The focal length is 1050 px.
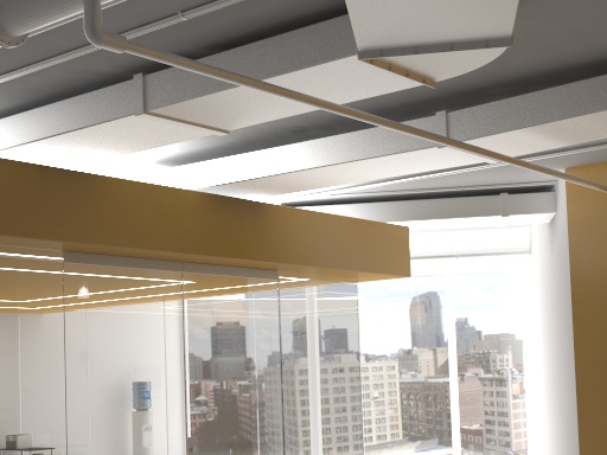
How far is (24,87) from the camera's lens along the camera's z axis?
8.99 meters

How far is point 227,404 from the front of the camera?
12052 millimetres

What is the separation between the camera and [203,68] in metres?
6.25

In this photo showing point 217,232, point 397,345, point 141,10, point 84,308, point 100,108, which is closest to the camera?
point 141,10

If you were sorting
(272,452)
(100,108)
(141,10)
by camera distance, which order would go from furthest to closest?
(272,452), (100,108), (141,10)

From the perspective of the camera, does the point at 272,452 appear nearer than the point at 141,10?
No

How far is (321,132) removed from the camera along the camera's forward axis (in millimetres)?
11126

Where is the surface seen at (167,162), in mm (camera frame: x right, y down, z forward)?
(-1590, -753, 12320)

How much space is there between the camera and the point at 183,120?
8.77 m

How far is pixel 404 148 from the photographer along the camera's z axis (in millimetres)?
9976

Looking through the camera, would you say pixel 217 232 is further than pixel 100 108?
Yes

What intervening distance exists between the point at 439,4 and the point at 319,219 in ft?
22.5

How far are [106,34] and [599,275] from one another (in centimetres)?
912

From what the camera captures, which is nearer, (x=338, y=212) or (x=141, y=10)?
(x=141, y=10)

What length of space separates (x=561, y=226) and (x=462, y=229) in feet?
15.7

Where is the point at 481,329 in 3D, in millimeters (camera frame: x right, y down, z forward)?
(3615, 2090, 21489)

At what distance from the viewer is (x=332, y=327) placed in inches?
546

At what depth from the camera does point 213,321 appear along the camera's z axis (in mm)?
12048

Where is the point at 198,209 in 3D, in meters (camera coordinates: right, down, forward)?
(-1.13, -0.20, 11.32)

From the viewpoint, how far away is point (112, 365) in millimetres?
10718

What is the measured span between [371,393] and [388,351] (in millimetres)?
944

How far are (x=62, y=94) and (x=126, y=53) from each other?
128 centimetres

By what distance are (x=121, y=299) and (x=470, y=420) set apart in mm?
12025
